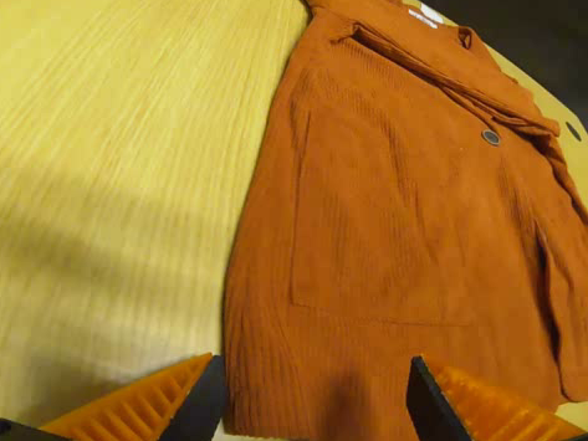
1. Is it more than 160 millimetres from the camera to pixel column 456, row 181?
Yes.
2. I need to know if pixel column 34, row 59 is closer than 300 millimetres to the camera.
Yes.
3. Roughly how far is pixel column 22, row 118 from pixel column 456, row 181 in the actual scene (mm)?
286
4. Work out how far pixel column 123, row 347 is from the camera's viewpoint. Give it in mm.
136
